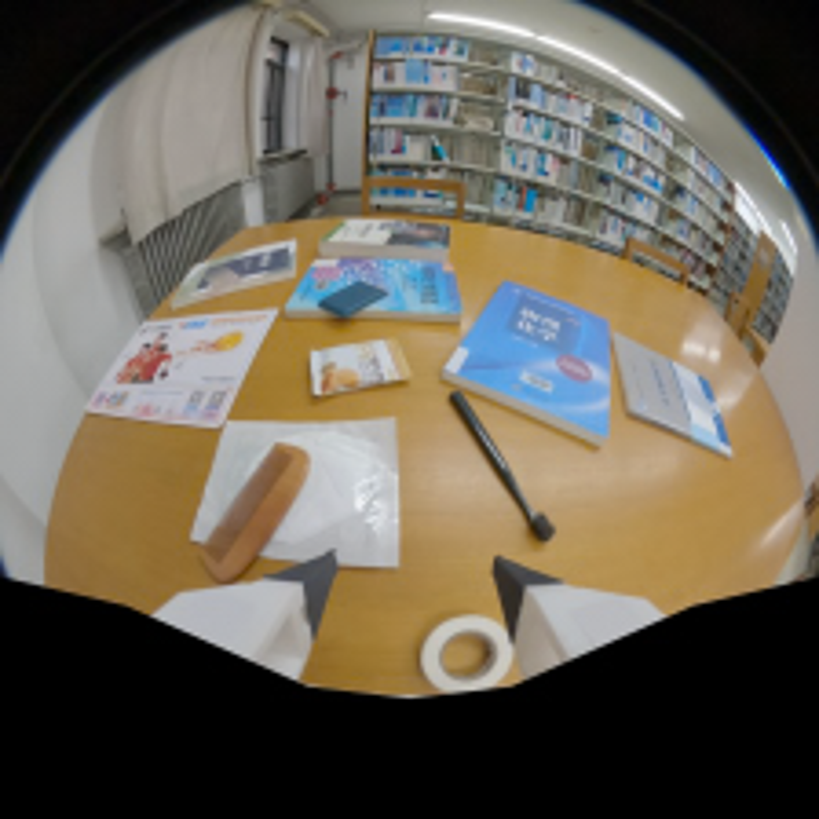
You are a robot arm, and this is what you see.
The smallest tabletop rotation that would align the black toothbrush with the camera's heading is 26°.
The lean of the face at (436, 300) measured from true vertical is 89°.
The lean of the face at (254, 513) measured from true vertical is 88°.
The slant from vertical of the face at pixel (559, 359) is 89°.
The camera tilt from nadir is 40°.
